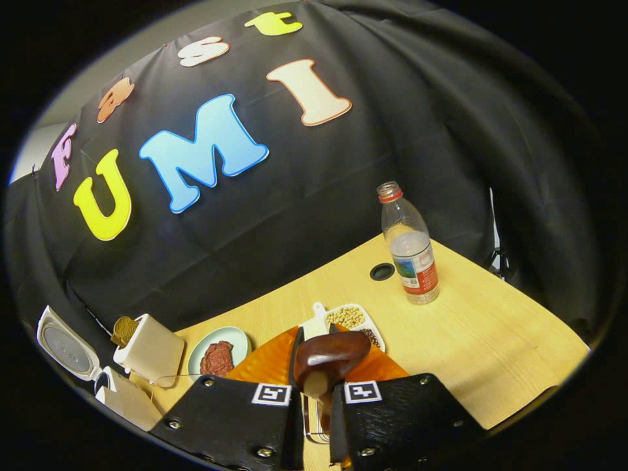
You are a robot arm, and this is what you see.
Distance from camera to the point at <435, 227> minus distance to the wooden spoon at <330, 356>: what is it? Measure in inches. 21.9 inches
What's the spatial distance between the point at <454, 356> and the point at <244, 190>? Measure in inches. 24.2 inches
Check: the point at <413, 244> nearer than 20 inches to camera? yes
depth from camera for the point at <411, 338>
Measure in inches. 10.2 inches
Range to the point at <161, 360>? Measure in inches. 13.0 inches
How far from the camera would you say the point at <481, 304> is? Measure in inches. 9.4 inches
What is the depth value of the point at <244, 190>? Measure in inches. 21.4 inches
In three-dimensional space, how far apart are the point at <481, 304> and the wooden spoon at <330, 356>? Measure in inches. 12.6 inches
